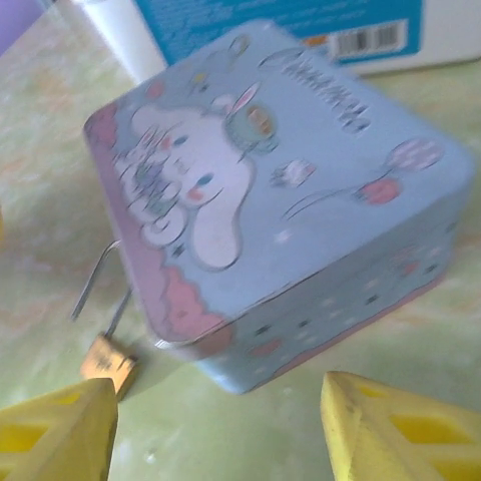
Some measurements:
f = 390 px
1. For alignment with the pastel tin at (285, 204), how should the TCP move sideways and vertically in the tool frame? [cm] A rough figure will do.
right by 3cm / up by 2cm
2. From this vantage point, how far off is the blue label at (359, 30)? [cm] A rough figure will do.
25cm
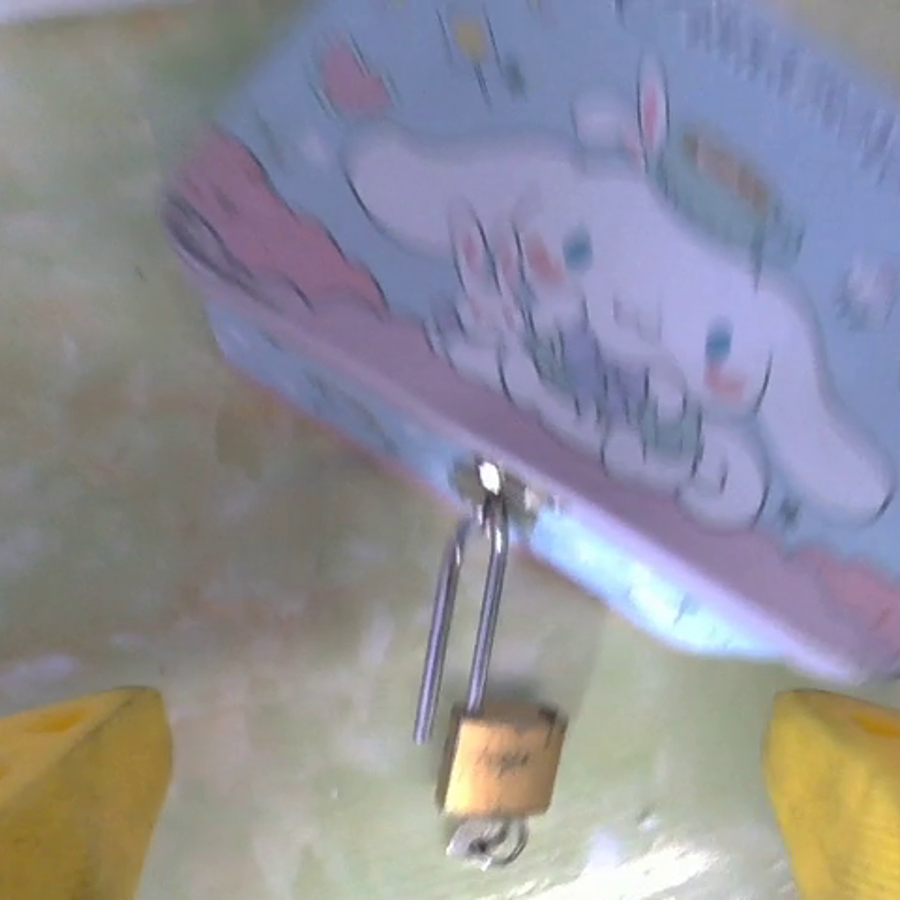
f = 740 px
3. For alignment with the small brass padlock at (501, 754), how should the TCP move sideways and vertically in the tool frame? [cm] A rough figure will do.
right by 1cm / down by 8cm
4. From this vantage point, how far off is the small brass padlock at (501, 754)? [cm] A rough figure will do.
18cm
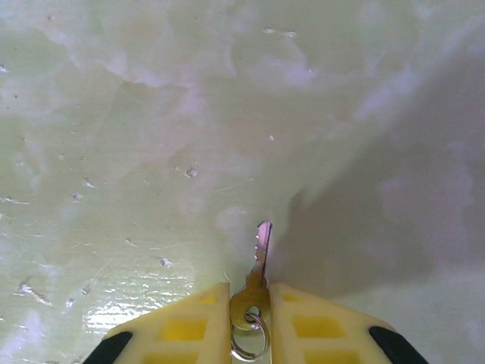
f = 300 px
5. From this vantage point, how far off is the key at (255, 295)? [cm] A rough figure will do.
9cm
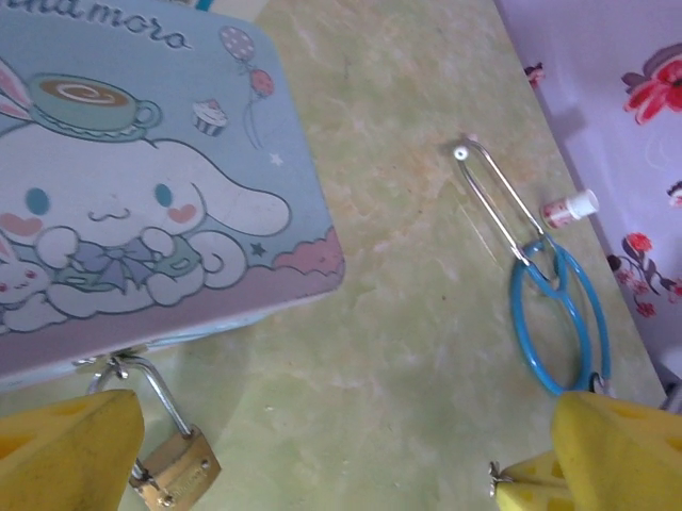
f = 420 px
6. From this vantage point, how far off is the padlock at (176, 474)? [cm] A rough figure will do.
16cm
